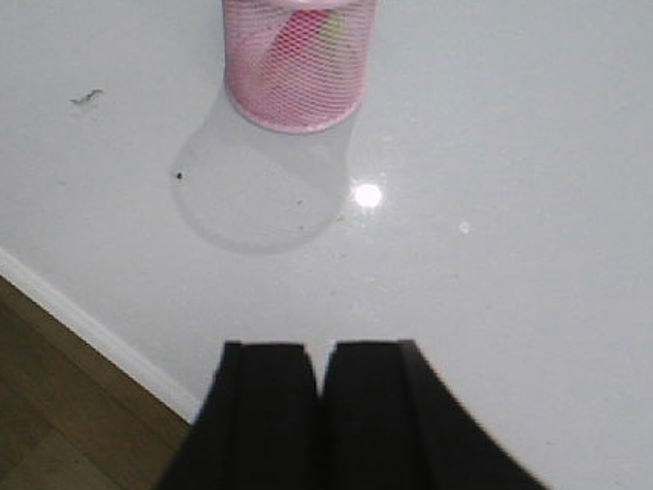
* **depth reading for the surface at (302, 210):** 15.3 in.
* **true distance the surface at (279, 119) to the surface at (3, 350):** 36.6 in.
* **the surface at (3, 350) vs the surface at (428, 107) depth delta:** 29.3 in.
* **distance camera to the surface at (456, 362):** 14.0 in.
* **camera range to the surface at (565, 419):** 13.6 in.
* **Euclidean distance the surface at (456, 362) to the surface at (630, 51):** 9.3 in.
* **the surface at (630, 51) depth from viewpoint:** 18.1 in.
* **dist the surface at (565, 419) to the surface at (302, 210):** 6.2 in.
